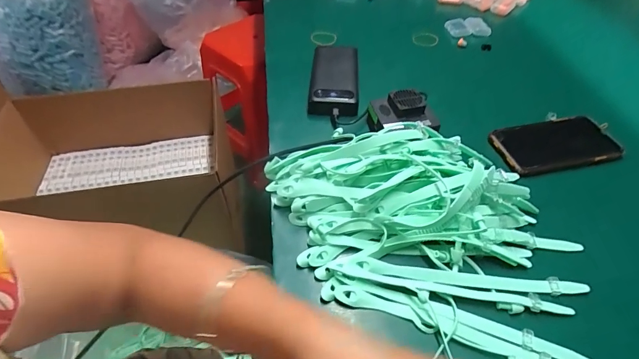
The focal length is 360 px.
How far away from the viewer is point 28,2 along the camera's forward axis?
152.0 cm

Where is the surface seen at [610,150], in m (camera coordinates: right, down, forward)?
(0.375, -0.038, 0.465)

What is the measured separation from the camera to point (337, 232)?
1.231 feet

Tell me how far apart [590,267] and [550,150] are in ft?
0.67

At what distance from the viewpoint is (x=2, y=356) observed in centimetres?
20.4

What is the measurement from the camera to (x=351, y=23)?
84.8cm

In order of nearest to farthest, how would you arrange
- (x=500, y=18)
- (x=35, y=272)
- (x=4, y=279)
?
(x=4, y=279), (x=35, y=272), (x=500, y=18)

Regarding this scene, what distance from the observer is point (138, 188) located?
2.409ft

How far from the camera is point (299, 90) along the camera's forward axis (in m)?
0.57

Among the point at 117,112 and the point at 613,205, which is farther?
the point at 117,112

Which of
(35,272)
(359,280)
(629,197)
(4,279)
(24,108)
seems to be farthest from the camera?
(24,108)

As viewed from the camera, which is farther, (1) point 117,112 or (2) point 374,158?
(1) point 117,112

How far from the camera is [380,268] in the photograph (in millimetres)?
358

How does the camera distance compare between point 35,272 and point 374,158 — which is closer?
point 35,272

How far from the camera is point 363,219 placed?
37.6cm

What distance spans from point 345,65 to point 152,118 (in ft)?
2.31

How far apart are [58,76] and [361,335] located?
1917 mm

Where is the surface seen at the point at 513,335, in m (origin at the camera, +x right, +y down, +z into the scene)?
(0.173, 0.139, 0.320)

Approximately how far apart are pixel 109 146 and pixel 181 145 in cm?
21.4

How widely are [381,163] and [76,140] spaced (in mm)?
1028

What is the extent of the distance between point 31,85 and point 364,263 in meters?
1.87

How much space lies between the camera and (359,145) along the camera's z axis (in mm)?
404

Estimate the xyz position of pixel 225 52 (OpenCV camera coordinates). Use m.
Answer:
(-0.317, -0.430, 1.219)
